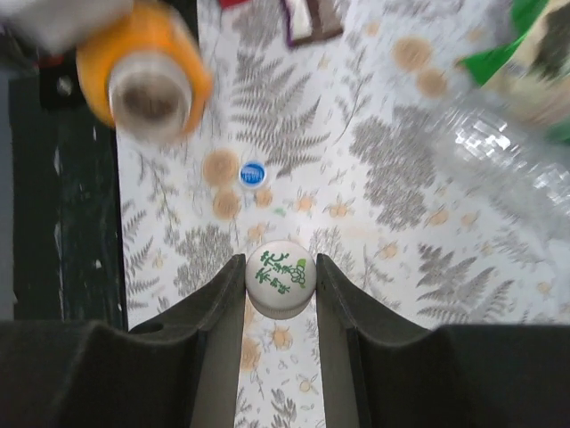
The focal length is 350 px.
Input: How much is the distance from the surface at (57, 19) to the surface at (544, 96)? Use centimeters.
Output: Roughly 32.0 centimeters in a straight line.
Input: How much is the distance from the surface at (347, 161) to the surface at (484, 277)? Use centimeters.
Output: Roughly 17.0 centimeters in a straight line.
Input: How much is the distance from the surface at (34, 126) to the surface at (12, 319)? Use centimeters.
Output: Roughly 21.8 centimeters in a straight line.
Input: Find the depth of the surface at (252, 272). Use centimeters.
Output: Roughly 13.8 centimeters.
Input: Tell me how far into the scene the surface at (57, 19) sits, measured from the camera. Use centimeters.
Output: About 11.5 centimeters from the camera.
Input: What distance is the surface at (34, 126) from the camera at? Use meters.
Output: That's 0.405 meters.
